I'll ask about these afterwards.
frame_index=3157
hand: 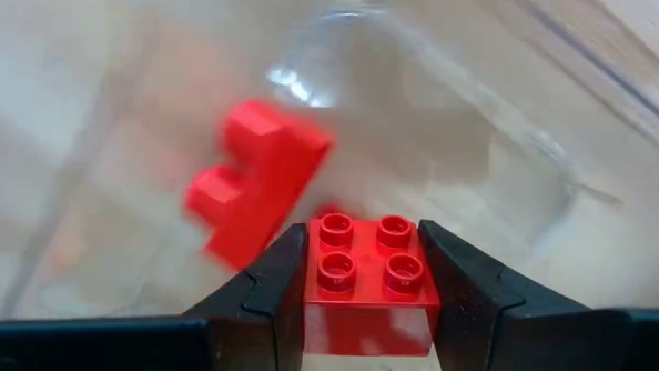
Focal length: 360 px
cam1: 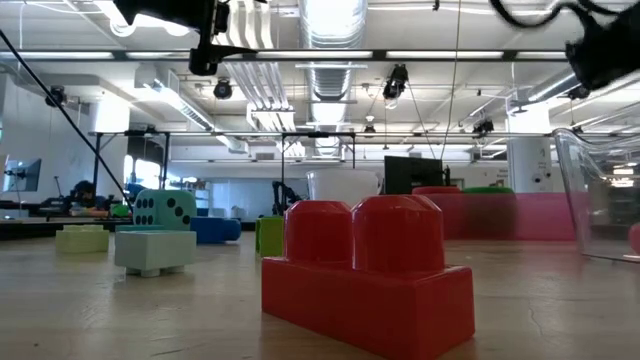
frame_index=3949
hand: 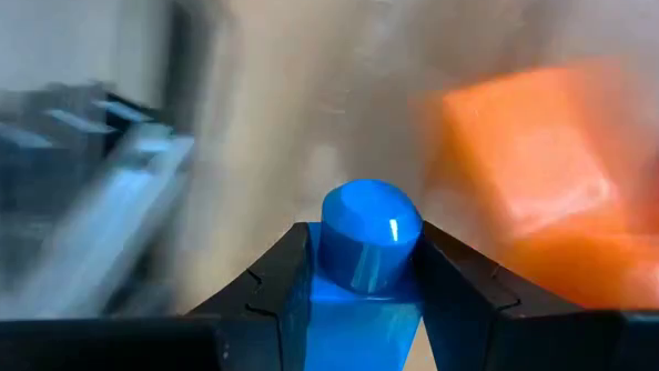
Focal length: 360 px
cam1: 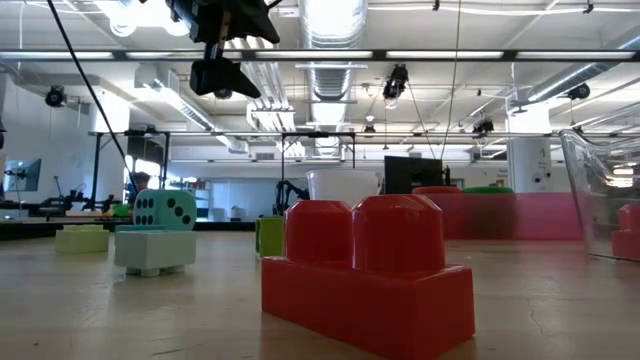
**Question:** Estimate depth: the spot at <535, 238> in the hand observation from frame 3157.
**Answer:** Approximately 168 millimeters.

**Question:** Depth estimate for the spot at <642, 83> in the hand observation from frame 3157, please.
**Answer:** Approximately 144 millimeters.

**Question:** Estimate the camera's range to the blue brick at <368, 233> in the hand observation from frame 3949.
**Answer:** Approximately 81 millimeters.

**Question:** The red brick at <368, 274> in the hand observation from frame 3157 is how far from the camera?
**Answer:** Approximately 89 millimeters.

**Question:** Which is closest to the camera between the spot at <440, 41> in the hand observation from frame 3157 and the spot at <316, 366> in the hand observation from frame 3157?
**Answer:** The spot at <440, 41> in the hand observation from frame 3157.

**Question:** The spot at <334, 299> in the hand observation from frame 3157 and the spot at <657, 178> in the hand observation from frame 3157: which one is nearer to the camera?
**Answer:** The spot at <334, 299> in the hand observation from frame 3157.

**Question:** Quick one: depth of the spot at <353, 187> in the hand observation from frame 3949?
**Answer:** Approximately 91 millimeters.

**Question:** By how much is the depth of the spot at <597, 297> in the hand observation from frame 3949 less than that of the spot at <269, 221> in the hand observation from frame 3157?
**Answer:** 56 millimeters.

